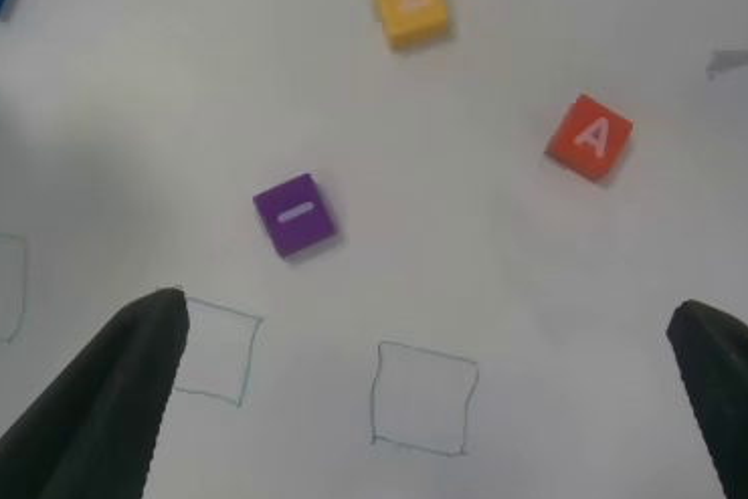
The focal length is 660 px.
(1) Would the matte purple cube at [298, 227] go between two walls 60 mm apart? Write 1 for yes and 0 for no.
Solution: 1
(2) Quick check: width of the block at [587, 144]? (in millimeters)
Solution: 30 mm
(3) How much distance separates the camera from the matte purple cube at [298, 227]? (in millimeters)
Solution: 306 mm
